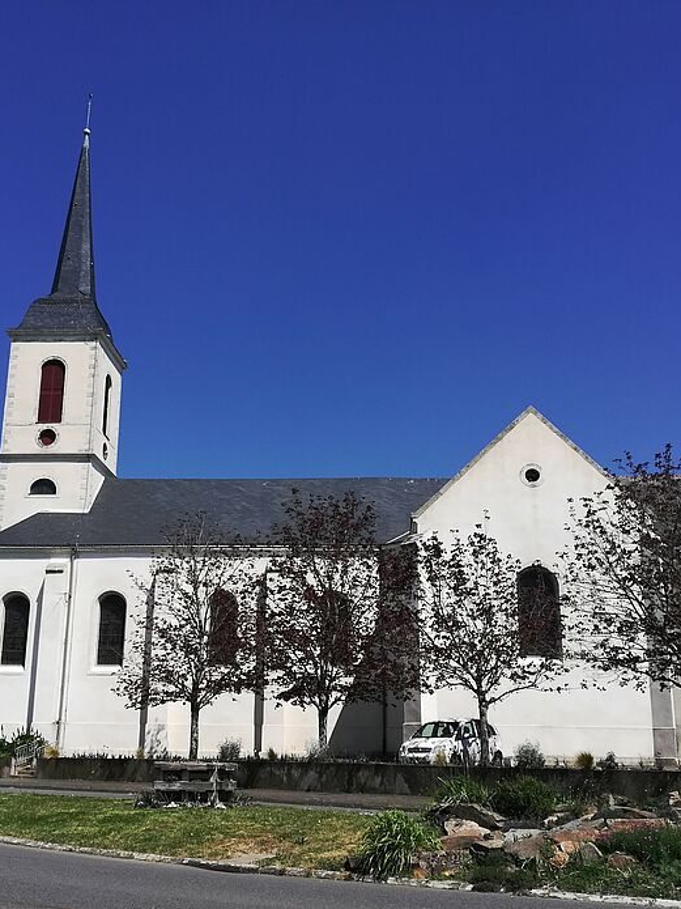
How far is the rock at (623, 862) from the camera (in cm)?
1093.8
